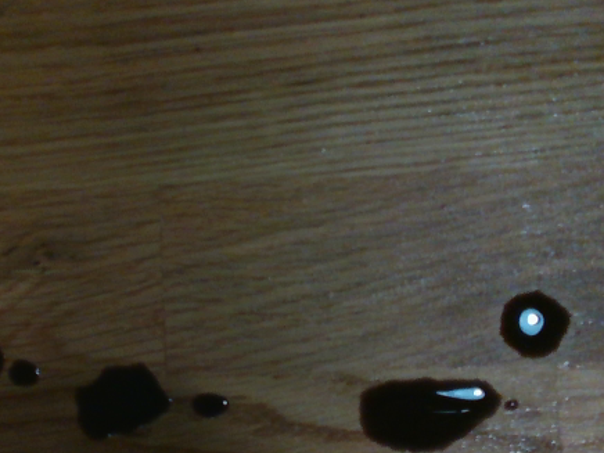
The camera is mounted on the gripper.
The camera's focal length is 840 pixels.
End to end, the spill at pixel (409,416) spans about 3 centimetres.
